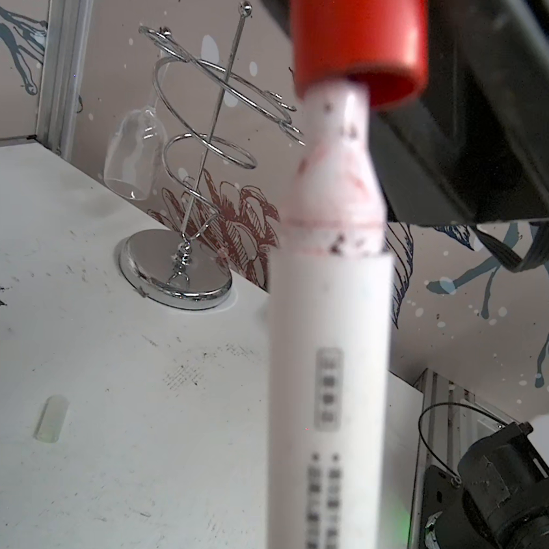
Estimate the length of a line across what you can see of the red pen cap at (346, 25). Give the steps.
Real size ≈ 1.5 cm
Opposite edges: (291, 26), (427, 25)
Size in the image = √((427 - 291)² + (26 - 25)²) = 136 px
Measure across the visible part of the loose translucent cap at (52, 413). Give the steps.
Real size ≈ 4.0 cm
Opposite edges: (44, 442), (58, 395)
Size in the image = √((58 - 44)² + (442 - 395)²) = 49 px
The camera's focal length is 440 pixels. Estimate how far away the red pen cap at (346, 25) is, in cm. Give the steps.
Distance = focal length · real size / size in the image = 440 · 1.5 / 136 = 4.9 cm
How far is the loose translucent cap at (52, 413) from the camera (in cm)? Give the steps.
Distance = focal length · real size / size in the image = 440 · 4.0 / 49 = 35.9 cm
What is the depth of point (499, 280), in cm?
63.3
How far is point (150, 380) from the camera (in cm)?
44.7
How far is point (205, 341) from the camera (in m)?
0.529
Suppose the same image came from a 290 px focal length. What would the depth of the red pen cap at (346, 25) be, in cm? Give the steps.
Distance = focal length · real size / size in the image = 290 · 1.5 / 136 = 3.2 cm
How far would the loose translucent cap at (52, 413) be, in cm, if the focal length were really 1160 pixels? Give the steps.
Distance = focal length · real size / size in the image = 1160 · 4.0 / 49 = 94.7 cm
